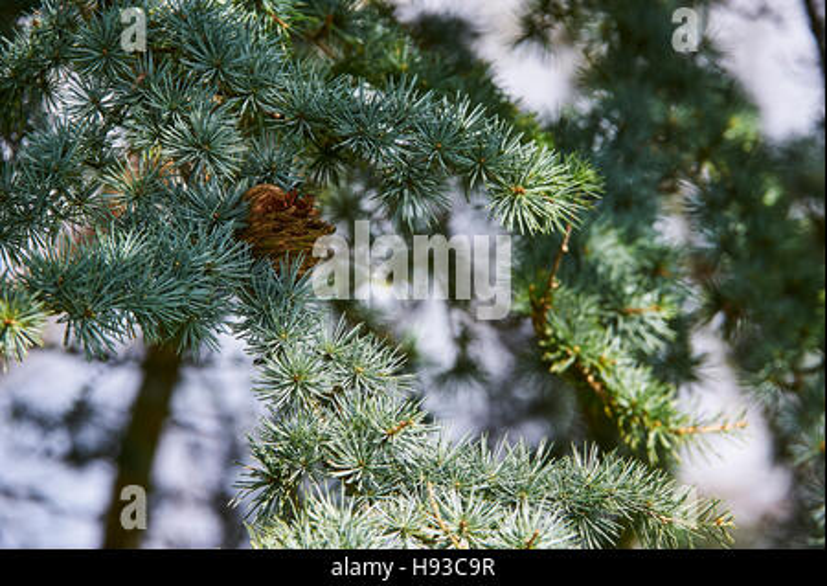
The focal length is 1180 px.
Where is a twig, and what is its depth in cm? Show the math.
Position in the image: (712, 428)
Edges: (675, 432), (745, 425)
Apparent span = sqrt((745 - 675)^2 + (432 - 425)^2) = 70 px
Real span ≈ 5.1 cm
Depth = focal length * real span / apparent span = 1180 * 5.1 / 70 = 86.0 cm
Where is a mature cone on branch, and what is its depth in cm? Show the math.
Position in the image: (283, 225)
Edges: (247, 191), (317, 259)
Apparent span = sqrt((317 - 247)^2 + (259 - 191)^2) = 98 px
Real span ≈ 5.7 cm
Depth = focal length * real span / apparent span = 1180 * 5.7 / 98 = 68.6 cm
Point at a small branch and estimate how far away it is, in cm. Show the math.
Position in the image: (555, 269)
Edges: (544, 307), (570, 225)
Apparent span = sqrt((570 - 544)^2 + (307 - 225)^2) = 86 px
Real span ≈ 6.5 cm
Depth = focal length * real span / apparent span = 1180 * 6.5 / 86 = 89.2 cm
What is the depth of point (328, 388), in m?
0.680
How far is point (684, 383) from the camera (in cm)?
107.4
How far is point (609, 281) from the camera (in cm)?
98.6
